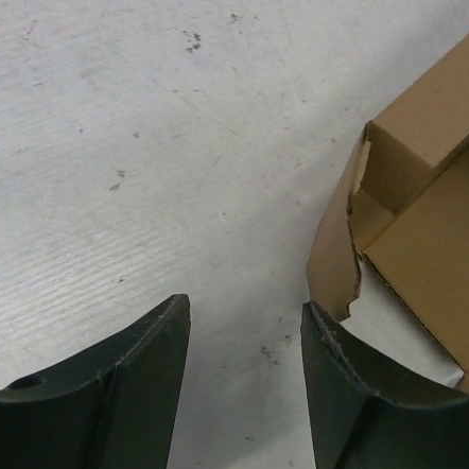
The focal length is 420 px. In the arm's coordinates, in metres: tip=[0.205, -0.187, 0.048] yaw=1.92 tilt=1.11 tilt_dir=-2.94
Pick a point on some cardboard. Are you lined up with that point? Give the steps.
Cardboard: at (466, 195)
Going straight down, the gripper lands at: (225, 314)
Error right in the image ≈ 0.128 m
Error up in the image ≈ 0.066 m
Image right, in the arm's axes = (cos(yaw), sin(yaw)) = (cos(1.92), sin(1.92)) = (-0.342, 0.940)
Image up, in the arm's axes = (-sin(yaw), cos(yaw)) = (-0.940, -0.342)
Move = error right × image right + error up × image up = 0.128 × (-0.342, 0.940) + 0.066 × (-0.940, -0.342) = (-0.106, 0.098) m
Target = tip + move = (0.205, -0.187) + (-0.106, 0.098) = (0.099, -0.089) m
Length of the move = √((-0.106)² + 0.098²) = 0.144 m
Lined up (within 0.02 m)? 0.144 ≥ 0.02, so no
